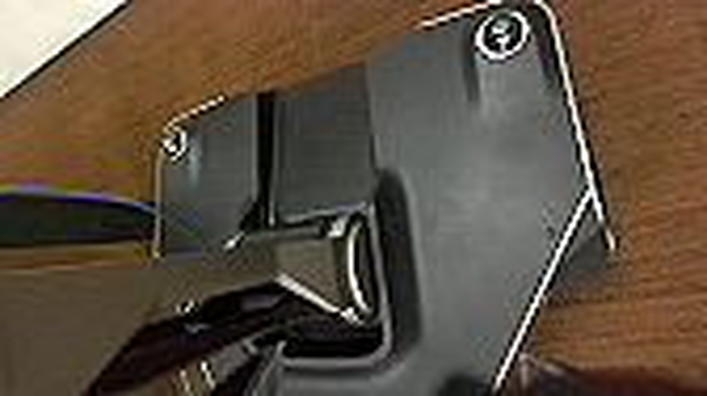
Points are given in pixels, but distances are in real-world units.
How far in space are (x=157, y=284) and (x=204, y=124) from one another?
47.5 centimetres

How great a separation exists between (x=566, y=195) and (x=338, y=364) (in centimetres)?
30.4

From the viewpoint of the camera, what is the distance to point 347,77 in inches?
22.86

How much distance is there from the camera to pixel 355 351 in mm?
435

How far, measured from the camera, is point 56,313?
0.575 ft

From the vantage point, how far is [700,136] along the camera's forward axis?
1.400ft

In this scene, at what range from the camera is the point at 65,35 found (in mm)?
1009

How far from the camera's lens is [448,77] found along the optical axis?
1.504 feet

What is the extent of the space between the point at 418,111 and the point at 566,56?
213mm

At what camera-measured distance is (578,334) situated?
1.925 ft

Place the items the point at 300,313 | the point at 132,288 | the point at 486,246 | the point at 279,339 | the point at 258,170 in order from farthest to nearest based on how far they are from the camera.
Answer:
1. the point at 258,170
2. the point at 279,339
3. the point at 486,246
4. the point at 300,313
5. the point at 132,288

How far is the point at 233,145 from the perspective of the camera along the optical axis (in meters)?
0.605

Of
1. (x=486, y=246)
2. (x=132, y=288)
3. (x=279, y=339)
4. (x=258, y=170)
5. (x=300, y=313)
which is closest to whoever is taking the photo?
(x=132, y=288)

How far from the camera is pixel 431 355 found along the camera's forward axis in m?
0.409

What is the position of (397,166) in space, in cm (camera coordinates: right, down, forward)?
(5.5, -3.8, 46.5)

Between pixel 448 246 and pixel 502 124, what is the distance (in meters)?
0.150

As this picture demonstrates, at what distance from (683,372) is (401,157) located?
1.832 ft

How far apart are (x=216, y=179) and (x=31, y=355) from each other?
0.459 metres

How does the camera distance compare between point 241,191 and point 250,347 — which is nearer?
point 250,347

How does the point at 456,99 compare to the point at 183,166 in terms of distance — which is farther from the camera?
the point at 183,166

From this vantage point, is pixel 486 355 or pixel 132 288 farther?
pixel 486 355

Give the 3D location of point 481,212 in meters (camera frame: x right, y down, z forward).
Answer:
(0.142, 0.017, 0.418)

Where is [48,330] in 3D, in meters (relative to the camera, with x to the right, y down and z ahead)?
(-0.138, 0.061, 0.172)
